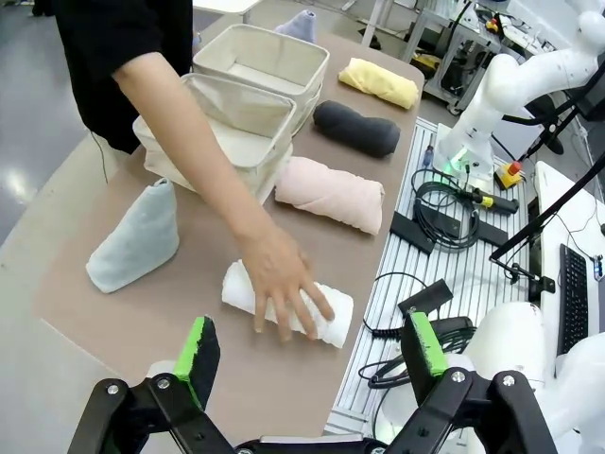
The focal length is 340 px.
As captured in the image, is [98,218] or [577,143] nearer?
[98,218]

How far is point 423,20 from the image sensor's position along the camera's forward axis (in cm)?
189.3

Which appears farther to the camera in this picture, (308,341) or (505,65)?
(505,65)

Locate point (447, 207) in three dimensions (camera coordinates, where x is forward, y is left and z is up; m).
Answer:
(0.961, -0.440, 0.067)

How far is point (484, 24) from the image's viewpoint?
185.8 cm

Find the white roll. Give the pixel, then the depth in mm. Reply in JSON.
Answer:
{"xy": [331, 321], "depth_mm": 513}

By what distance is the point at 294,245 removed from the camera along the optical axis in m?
0.50

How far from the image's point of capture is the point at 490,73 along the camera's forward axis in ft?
2.58

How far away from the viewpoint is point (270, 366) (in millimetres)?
546

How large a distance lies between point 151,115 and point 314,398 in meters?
0.52

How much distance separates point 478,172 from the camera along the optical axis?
3.344 feet

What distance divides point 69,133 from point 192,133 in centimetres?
194.2

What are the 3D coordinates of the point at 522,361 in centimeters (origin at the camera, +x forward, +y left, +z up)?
(36.2, -29.3, -17.4)

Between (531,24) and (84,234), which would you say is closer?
(84,234)

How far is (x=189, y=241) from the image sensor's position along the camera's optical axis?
0.63m

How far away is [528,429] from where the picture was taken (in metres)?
0.07

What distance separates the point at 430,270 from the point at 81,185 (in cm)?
177.7

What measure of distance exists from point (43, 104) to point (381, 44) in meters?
2.87
